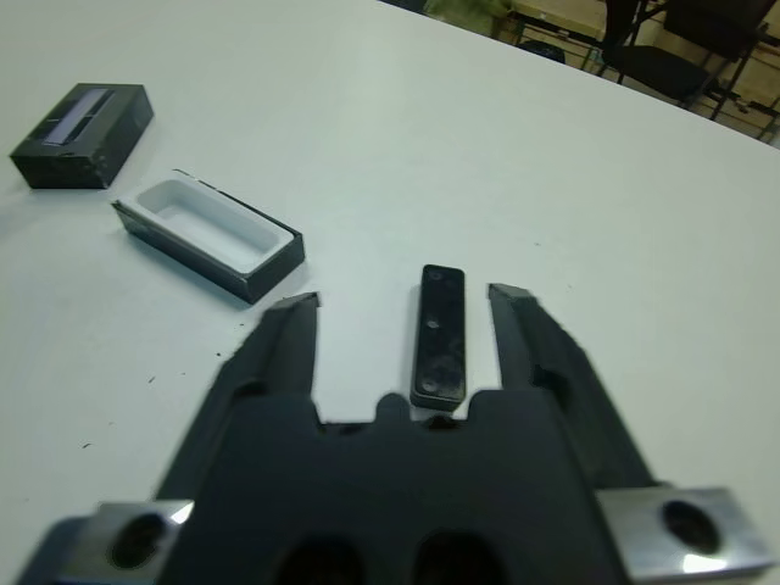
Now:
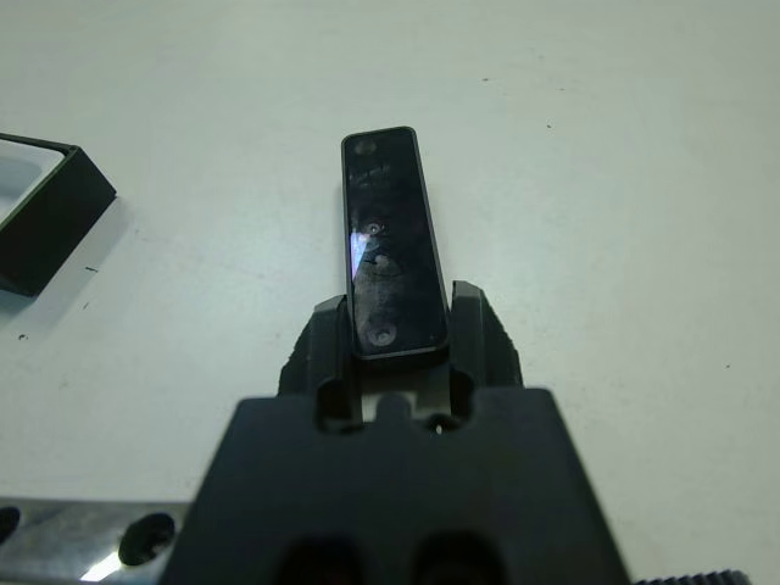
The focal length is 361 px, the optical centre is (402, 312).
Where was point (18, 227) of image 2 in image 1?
[265, 268]
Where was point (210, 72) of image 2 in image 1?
[369, 199]
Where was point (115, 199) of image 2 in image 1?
[303, 261]
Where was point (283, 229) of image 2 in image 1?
[391, 308]
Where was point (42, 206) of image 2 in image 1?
[277, 260]
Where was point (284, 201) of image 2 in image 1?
[395, 291]
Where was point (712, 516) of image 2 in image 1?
hidden
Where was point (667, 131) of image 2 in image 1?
[639, 315]
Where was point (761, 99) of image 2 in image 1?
[718, 310]
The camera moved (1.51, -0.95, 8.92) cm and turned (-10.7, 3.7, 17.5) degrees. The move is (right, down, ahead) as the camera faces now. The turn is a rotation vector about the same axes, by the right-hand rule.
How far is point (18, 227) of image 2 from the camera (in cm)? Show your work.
Same point in image 1: (265, 268)
Lens distortion: too large to triangulate
Depth by eye ≈ 10.5 cm
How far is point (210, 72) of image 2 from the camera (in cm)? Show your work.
Same point in image 1: (369, 199)
Lens distortion: small
Without the rotation = (369, 199) rotated by (10.7, -3.7, -17.5) degrees = (296, 140)
Shift in x = 296 - 210 = 86 px
Pixels from centre = 296 - 402 = -106 px
Depth = (focal length · move right - pixels from centre · move ahead) / shift = (361 · 1.51 - (-106) · 8.92) / 86 = (545.11 - (-945.52)) / 86 = 1490.63 / 86 = 17.3 cm
